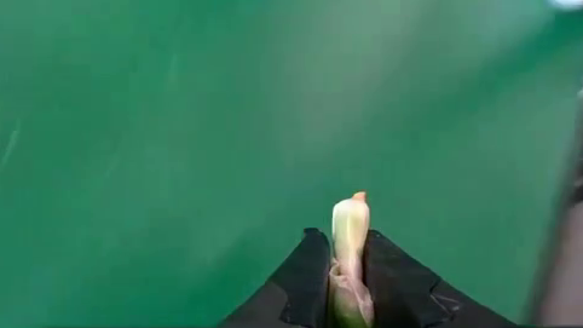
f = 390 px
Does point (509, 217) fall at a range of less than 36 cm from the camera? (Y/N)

Y.

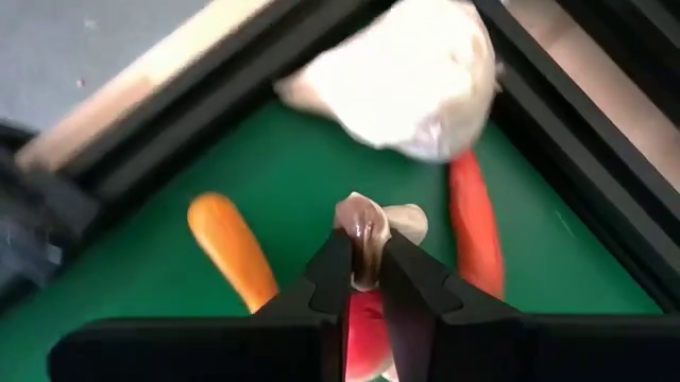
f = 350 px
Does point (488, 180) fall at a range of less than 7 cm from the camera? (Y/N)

N.

